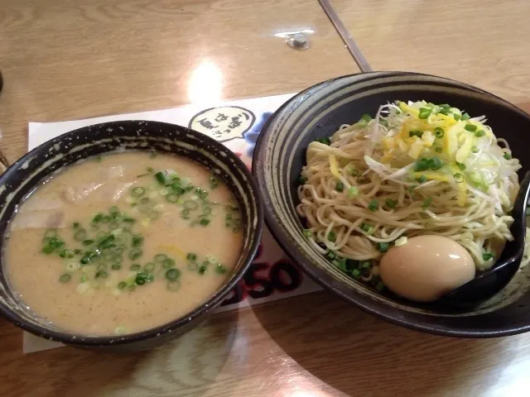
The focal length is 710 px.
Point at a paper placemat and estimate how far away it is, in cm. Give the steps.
Location: (241, 143)
Opposite edges: (151, 113), (293, 294)
Size in pixels = √((293 − 151)² + (294 − 113)²) = 230 px
Actual size ≈ 17.4 cm
Depth = focal length × actual size ÷ size in pixels = 710 × 17.4 ÷ 230 = 53.7 cm
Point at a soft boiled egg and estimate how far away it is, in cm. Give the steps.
Location: (426, 268)
Opposite edges: (379, 273), (473, 262)
Size in pixels = √((473 − 379)² + (273 − 262)²) = 95 px
Actual size ≈ 5.7 cm
Depth = focal length × actual size ÷ size in pixels = 710 × 5.7 ÷ 95 = 42.6 cm
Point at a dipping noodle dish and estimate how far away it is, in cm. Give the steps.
Location: (123, 242)
Opposite edges: (4, 270), (239, 216)
Size in pixels = √((239 − 4)² + (270 − 216)²) = 241 px
Actual size ≈ 14.3 cm
Depth = focal length × actual size ÷ size in pixels = 710 × 14.3 ÷ 241 = 42.1 cm
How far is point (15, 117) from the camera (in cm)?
54.9
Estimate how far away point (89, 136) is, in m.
0.447
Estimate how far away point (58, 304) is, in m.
0.396
